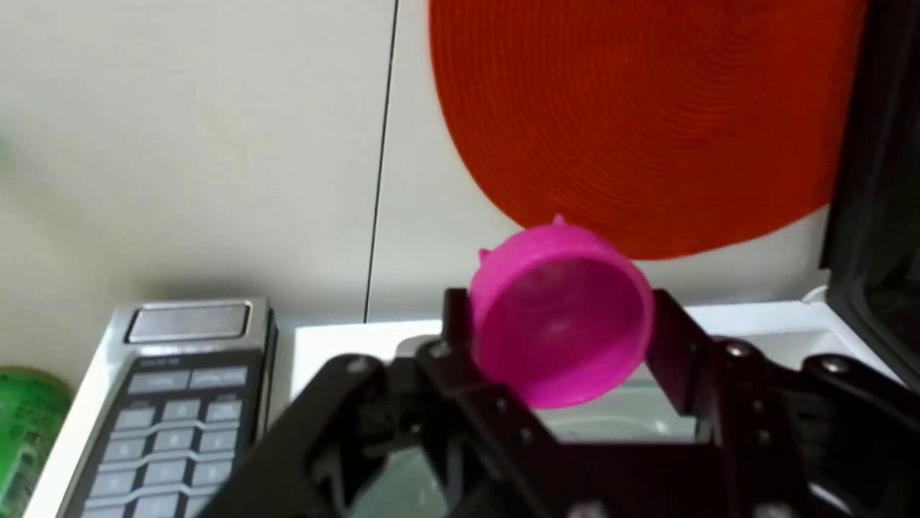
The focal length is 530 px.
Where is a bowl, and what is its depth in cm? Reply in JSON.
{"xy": [565, 359], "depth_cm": 17.7}
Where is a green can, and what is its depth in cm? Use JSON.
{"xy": [28, 439], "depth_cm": 35.2}
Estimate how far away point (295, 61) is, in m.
0.27
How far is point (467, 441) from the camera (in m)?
0.10
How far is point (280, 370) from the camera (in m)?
0.33
